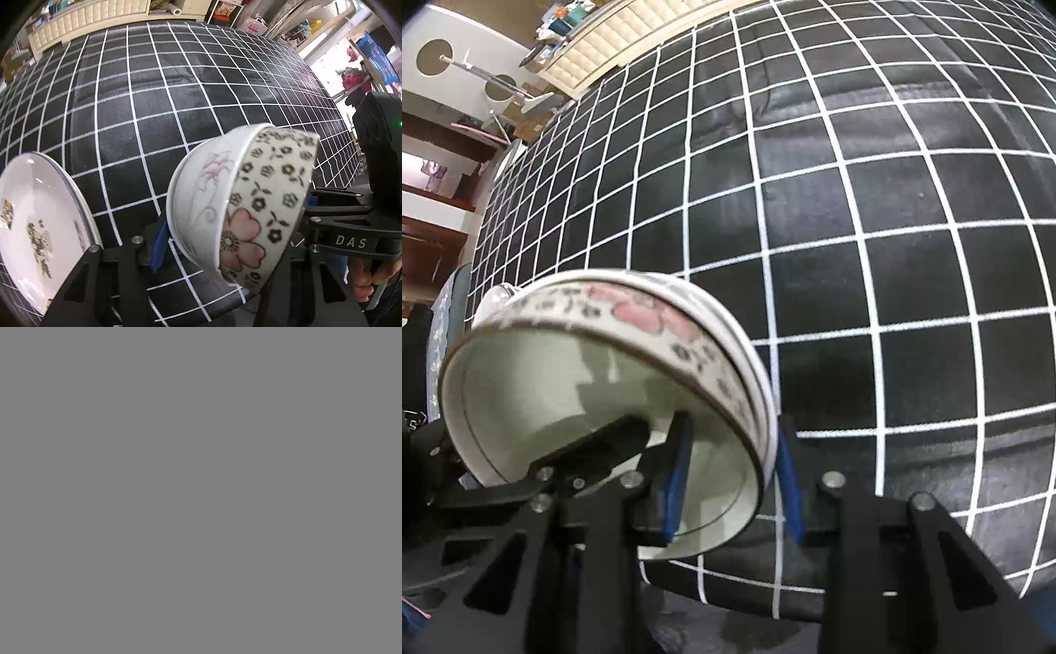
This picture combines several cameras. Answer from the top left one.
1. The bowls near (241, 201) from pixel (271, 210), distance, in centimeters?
1.2 cm
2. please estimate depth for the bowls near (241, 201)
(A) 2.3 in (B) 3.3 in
A
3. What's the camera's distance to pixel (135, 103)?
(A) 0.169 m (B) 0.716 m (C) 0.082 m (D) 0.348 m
A
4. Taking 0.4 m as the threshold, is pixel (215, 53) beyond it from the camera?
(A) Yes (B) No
B
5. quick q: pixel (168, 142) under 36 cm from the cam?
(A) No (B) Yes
B
